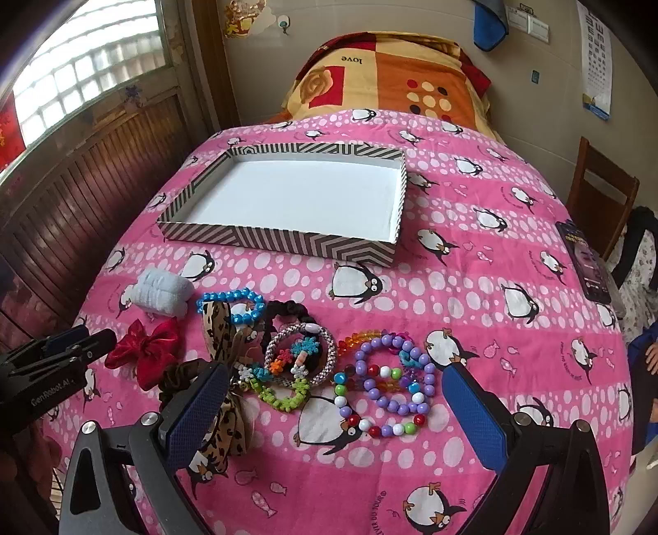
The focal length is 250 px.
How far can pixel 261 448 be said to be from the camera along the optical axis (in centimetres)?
16.7

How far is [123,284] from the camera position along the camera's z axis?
0.28 m

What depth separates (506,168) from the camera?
0.36 m

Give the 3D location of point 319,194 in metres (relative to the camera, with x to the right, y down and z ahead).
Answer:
(-0.017, -0.140, 0.345)

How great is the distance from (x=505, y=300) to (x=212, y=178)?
48.6cm

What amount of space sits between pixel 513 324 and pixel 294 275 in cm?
24.0

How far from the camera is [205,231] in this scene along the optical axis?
283mm

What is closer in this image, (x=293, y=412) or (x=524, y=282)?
(x=293, y=412)

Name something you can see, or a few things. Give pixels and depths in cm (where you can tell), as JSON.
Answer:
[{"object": "blue bead bracelet", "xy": [238, 304]}, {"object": "wooden chair", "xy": [600, 194]}, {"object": "red bow", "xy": [143, 354], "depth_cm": 19.6}, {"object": "striped box tray", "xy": [288, 243], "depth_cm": 26.7}, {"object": "patterned pillow", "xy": [391, 78], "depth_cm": 45.4}, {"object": "pale blue scrunchie", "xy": [165, 292], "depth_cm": 22.5}]

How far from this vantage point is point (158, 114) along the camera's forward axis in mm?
433

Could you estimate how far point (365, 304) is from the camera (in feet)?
0.79

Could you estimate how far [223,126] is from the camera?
68.6 cm

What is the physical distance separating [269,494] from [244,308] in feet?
0.58

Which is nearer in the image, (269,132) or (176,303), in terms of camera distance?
(176,303)

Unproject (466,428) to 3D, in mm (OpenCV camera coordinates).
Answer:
(53, 54, 79)

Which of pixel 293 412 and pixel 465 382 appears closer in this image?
pixel 465 382

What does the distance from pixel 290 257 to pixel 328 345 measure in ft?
0.42

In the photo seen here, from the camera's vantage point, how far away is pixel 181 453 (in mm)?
61
